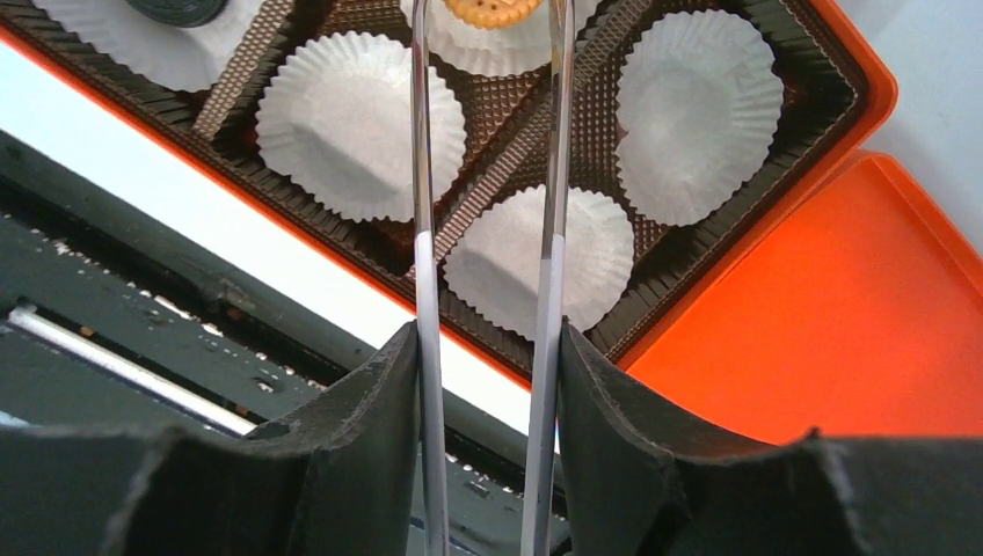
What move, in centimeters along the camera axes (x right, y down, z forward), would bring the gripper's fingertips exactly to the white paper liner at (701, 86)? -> (10.1, -10.9, 8.9)
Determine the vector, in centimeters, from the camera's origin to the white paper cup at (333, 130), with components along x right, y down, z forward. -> (-7.7, -7.0, 23.6)
